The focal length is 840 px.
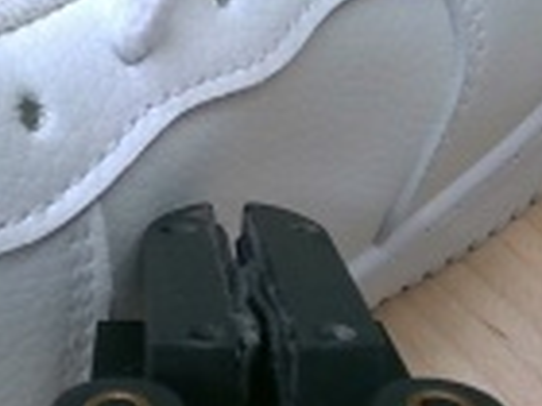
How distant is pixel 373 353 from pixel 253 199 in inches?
1.72

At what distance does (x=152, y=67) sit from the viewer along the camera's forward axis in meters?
0.097

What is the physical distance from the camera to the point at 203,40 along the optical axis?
102 millimetres

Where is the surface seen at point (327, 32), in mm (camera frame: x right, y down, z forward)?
(7, -23, 115)

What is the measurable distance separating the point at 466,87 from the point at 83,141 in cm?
8.1

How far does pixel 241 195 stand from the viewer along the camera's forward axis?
0.376ft

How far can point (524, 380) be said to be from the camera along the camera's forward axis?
0.159m

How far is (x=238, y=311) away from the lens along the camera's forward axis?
8.5cm

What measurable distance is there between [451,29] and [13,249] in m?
0.090

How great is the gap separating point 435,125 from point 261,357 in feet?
0.245

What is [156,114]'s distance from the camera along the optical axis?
0.097m

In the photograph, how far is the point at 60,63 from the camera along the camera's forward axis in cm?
9.1

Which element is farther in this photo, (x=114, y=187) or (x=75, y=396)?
(x=114, y=187)

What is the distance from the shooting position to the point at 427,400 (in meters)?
0.073

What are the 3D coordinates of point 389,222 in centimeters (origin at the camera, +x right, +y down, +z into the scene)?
(2.0, 0.3, 14.8)

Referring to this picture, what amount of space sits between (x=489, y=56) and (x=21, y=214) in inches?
3.74

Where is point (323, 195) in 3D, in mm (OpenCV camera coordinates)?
(8, -1, 131)

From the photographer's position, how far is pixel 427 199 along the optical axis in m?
0.153

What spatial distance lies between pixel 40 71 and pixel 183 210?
2.4 centimetres
